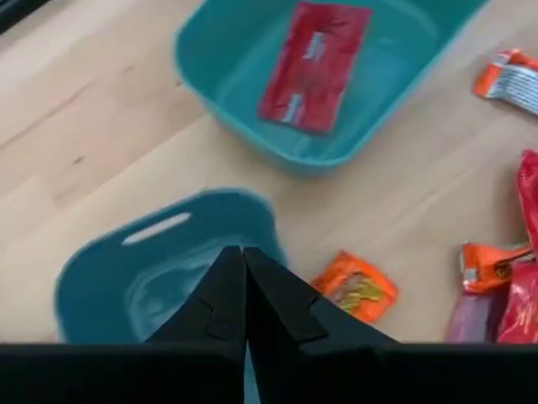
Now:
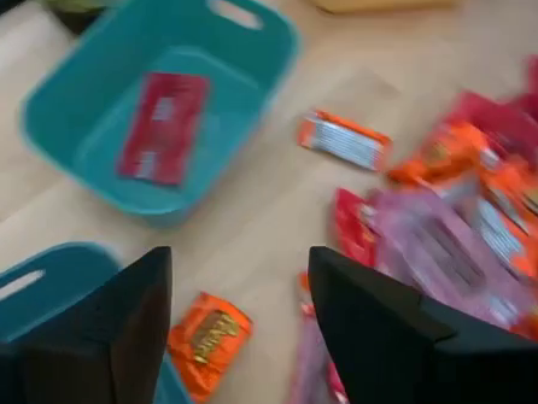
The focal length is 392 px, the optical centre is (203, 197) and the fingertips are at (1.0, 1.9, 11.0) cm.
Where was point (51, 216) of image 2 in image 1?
[188, 156]
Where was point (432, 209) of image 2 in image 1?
out of view
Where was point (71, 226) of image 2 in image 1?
[209, 168]
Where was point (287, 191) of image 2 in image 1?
[455, 148]
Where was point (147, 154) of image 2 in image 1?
[293, 97]
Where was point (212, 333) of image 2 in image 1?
[351, 295]
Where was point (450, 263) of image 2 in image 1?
out of view
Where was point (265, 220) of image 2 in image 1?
[425, 179]
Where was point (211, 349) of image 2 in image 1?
[350, 311]
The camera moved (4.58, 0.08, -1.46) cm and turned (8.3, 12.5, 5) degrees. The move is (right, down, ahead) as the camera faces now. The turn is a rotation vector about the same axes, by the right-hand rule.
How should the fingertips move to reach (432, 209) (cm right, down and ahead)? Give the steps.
In image 1: out of view, so can't triangulate
Estimated depth ≈ 30.7 cm
Right of the camera ≈ 18.1 cm
Down from the camera ≈ 0.9 cm
From the fingertips = (right, down, depth) − fingertips = (18.1, 0.9, 30.7) − (1.0, 1.9, 11.0) = (17.1, -1.0, 19.7) cm
Between the fingers? no
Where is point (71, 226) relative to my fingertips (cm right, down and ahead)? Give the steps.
In image 1: (209, 168)
Lens distortion: small
With the camera's turn undone = (209, 168) rotated by (-8.3, -12.5, -5) degrees = (122, 228)
Parallax in x = 122 − 71 = 51 px
Pixels from centre = 122 − 203 = -81 px
Depth = (focal length × move right − pixels from centre × move ahead) / parallax = (392 × 4.58 − (-81) × (-1.46)) / 51 = (1795.36 − 118.26) / 51 = 1677.1 / 51 = 32.9 cm
Right of the camera = (x − centre x) × depth / focal length = (71 − 203) × 32.9 / 392 = -11.1 cm
Down from the camera = (y − centre y) × depth / focal length = (226 − 197) × 32.9 / 392 = 2.4 cm
From the fingertips = (right, down, depth) − fingertips = (-11.1, 2.4, 32.9) − (1.0, 1.9, 11.0) = (-12.1, 0.5, 21.9) cm
Between the fingers? no
